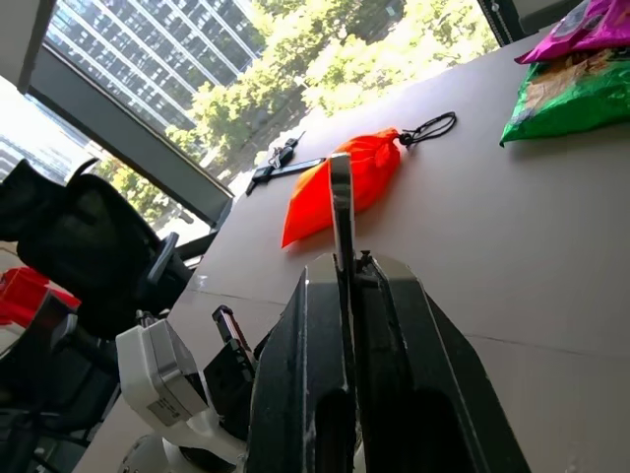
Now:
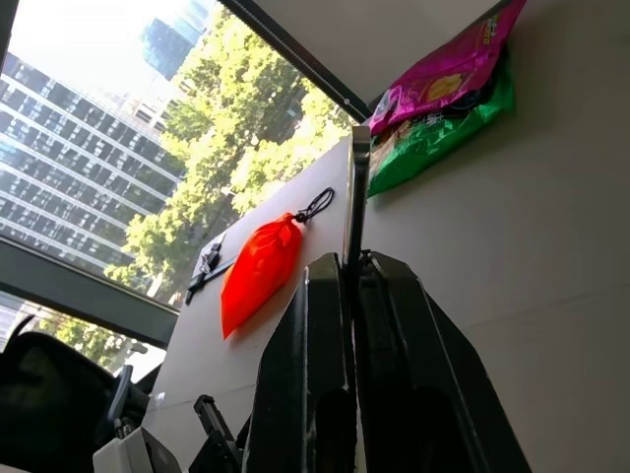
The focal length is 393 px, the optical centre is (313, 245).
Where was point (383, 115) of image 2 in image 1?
[570, 35]
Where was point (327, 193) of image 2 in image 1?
[447, 119]
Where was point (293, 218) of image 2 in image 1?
[397, 137]
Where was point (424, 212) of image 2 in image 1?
[589, 182]
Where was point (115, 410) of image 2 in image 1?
[155, 273]
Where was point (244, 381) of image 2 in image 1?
hidden
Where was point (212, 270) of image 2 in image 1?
[282, 166]
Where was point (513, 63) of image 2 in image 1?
out of view
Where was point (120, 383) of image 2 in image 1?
[164, 250]
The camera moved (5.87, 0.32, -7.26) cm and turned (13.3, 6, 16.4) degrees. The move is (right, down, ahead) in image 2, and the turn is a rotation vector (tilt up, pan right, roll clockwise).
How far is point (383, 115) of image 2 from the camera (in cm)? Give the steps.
Match in image 1: (570, 35)
Lens distortion: too large to triangulate
Estimated depth: about 50.8 cm
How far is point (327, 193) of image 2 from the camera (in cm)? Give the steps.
Match in image 1: (447, 119)
Lens distortion: small
Without the rotation = (447, 119) rotated by (-13.3, -6, -16.4) degrees = (372, 191)
Parallax in x = 372 - 327 = 45 px
Pixels from centre = 372 - 313 = 59 px
Depth = (focal length * move right - pixels from centre * move ahead) / parallax = (393 * 5.87 - 59 * (-7.26)) / 45 = (2306.91 - (-428.34)) / 45 = 2735.25 / 45 = 60.8 cm
